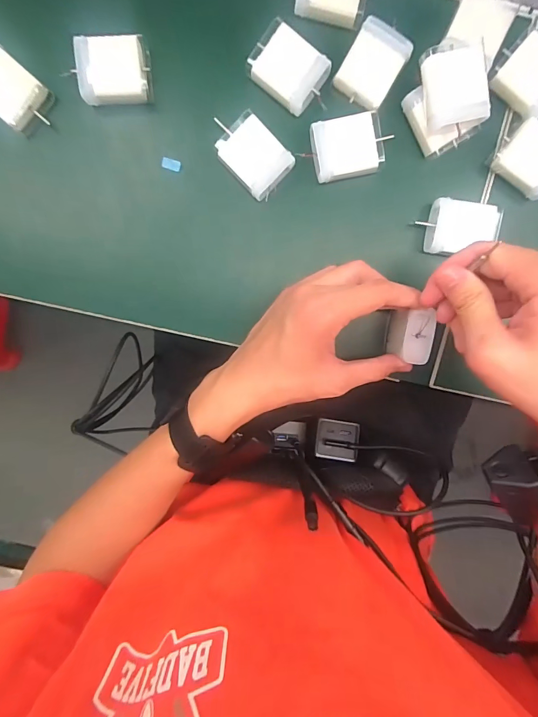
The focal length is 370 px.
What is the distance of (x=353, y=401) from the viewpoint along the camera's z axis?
0.455 meters

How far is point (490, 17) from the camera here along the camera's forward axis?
0.270m

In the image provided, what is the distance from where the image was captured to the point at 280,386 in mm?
269

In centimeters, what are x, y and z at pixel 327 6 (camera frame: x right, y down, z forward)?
(4.3, -25.7, 27.1)

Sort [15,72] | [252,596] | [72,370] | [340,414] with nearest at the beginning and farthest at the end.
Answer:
1. [252,596]
2. [15,72]
3. [340,414]
4. [72,370]

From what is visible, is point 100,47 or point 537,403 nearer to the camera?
point 537,403

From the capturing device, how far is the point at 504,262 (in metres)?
0.210

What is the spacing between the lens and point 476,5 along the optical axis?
0.270 m

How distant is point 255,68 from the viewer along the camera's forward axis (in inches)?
10.91

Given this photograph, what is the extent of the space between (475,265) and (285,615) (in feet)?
0.832

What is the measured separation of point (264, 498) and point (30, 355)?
1016 mm

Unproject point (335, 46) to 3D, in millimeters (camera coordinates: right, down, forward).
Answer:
(49, -231, 275)

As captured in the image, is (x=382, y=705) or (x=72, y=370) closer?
(x=382, y=705)

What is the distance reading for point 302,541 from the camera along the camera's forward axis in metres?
0.315

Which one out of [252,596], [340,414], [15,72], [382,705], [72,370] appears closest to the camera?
[382,705]

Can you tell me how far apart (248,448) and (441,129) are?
295mm

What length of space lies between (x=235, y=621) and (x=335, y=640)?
0.063 meters

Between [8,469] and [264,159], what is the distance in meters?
1.324

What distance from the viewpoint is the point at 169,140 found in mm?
299

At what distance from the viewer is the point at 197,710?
18.6 centimetres

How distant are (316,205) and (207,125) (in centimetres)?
10.7

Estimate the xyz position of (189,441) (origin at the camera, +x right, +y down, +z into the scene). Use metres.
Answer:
(-0.061, 0.065, 0.287)

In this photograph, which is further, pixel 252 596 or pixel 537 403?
pixel 252 596
